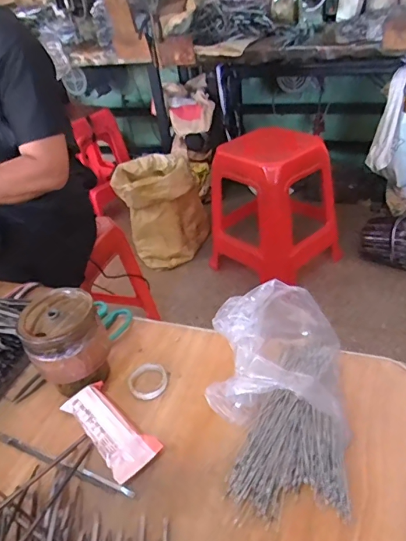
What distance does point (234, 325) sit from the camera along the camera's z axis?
487mm

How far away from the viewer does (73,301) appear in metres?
0.50

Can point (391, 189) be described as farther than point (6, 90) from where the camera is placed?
Yes

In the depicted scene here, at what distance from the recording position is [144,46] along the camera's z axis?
179.9 cm

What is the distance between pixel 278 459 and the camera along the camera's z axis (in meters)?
0.42

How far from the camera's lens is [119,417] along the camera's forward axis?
46.9cm

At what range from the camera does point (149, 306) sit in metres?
1.39

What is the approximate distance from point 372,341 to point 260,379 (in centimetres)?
114.2

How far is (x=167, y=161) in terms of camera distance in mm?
1909

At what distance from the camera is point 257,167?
1433 millimetres

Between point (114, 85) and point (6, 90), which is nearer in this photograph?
point (6, 90)

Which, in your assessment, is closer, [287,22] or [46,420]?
[46,420]

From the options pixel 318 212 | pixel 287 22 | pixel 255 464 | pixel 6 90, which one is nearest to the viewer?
pixel 255 464

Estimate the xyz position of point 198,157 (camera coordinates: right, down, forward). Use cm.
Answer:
(-1.9, -55.0, 216.4)

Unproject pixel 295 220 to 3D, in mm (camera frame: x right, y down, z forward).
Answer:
(363, -193, 1709)

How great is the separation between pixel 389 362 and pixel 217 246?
120.9 centimetres

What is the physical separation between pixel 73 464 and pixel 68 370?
0.10 meters

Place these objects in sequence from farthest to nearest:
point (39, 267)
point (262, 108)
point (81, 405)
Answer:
point (262, 108)
point (39, 267)
point (81, 405)

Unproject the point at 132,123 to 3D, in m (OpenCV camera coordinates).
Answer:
(-0.407, -0.851, 2.604)

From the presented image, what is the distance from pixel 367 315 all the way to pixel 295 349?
1084mm

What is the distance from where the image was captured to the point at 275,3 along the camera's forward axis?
1897 mm

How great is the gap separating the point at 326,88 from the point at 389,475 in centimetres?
199.7

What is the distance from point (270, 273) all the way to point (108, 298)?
598mm
